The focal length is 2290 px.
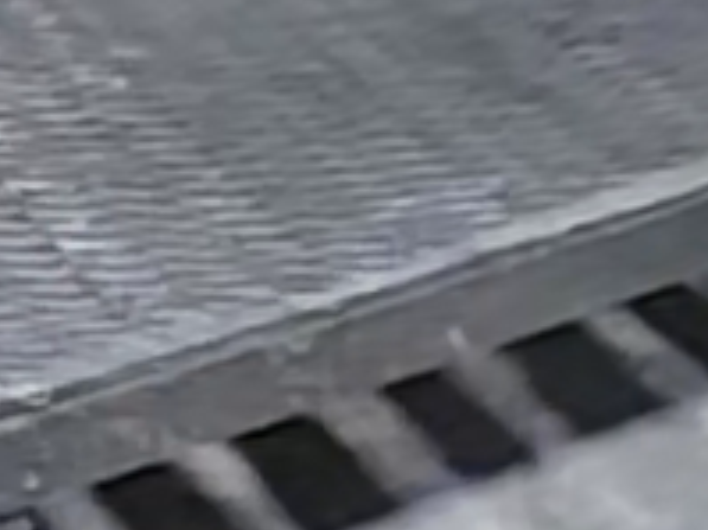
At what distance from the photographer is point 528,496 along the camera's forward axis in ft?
3.504

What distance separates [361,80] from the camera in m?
1.004

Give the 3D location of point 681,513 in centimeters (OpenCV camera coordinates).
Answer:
(15.4, 11.7, 106.5)

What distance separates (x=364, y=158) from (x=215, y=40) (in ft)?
0.377

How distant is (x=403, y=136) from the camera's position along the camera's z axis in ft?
3.147

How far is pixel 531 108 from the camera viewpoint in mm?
985

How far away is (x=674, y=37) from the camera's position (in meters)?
1.051

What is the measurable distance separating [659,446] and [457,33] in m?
0.225

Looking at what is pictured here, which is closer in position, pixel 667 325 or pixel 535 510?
pixel 535 510

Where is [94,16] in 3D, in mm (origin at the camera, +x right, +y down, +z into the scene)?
(-115, -110, 1023)

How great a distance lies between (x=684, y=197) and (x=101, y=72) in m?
0.259

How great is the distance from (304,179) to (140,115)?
3.46 inches

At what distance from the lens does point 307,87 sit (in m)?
0.996

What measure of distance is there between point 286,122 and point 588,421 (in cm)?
27.4

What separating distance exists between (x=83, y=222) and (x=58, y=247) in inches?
0.72

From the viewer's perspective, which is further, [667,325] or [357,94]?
[667,325]

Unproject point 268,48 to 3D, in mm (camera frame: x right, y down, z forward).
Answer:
(-38, -97, 1025)

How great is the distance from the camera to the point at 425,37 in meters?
1.033

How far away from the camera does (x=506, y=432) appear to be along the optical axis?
1.122 m

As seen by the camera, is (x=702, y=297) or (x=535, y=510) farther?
(x=702, y=297)

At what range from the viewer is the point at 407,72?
100.8 cm
